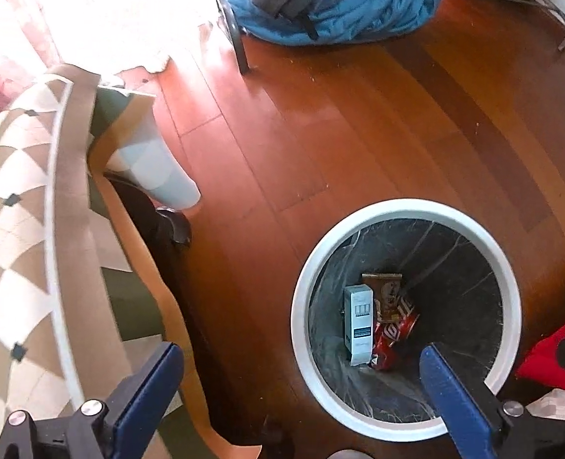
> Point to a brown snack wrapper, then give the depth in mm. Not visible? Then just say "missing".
(385, 296), 452mm
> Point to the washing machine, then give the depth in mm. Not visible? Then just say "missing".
missing
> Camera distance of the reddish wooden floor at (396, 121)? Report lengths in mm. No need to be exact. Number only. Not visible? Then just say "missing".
653
